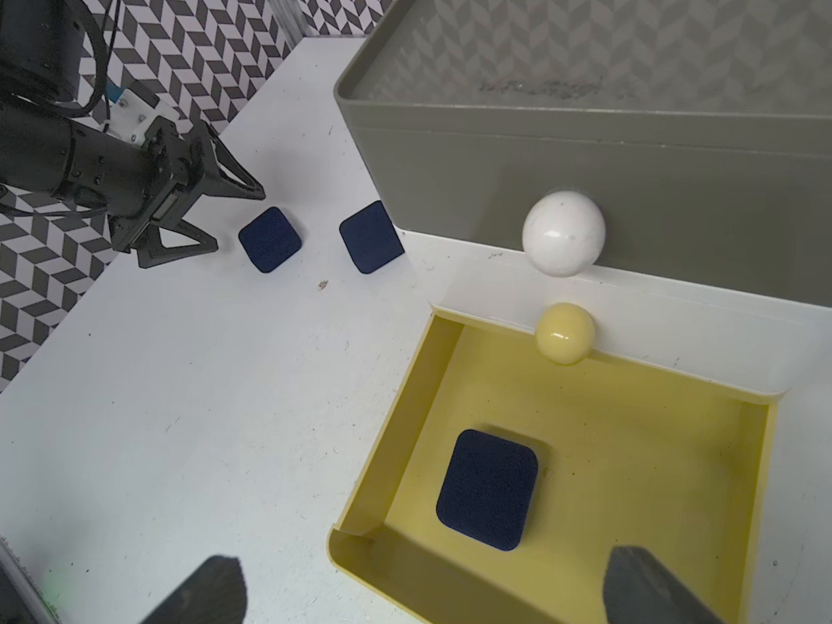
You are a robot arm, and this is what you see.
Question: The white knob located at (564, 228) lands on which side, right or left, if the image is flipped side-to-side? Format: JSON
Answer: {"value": "left"}

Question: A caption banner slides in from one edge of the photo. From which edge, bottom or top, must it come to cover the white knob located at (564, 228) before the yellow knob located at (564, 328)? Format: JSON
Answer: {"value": "top"}

